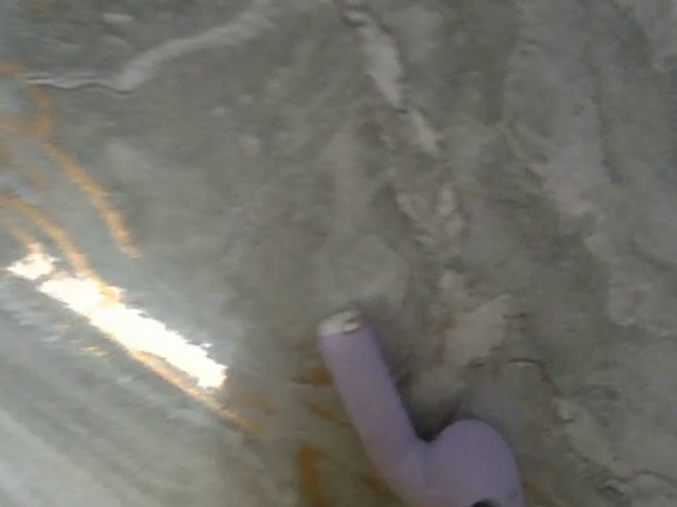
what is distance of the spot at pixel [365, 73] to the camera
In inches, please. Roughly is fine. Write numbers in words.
three inches
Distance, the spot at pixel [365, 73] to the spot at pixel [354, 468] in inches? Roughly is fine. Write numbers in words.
two inches
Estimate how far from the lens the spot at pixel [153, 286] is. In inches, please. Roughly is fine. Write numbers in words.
three inches
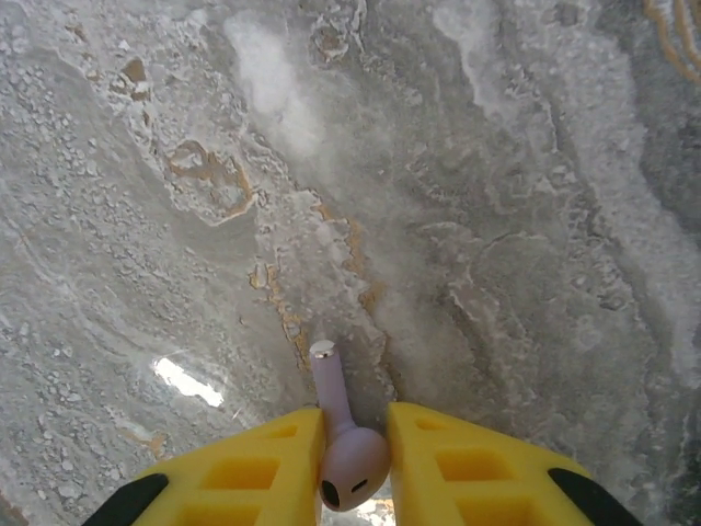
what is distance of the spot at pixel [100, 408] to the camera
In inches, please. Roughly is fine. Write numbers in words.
four inches
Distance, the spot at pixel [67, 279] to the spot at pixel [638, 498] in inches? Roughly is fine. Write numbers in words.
five inches
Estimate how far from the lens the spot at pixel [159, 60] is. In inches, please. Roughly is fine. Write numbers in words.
four inches
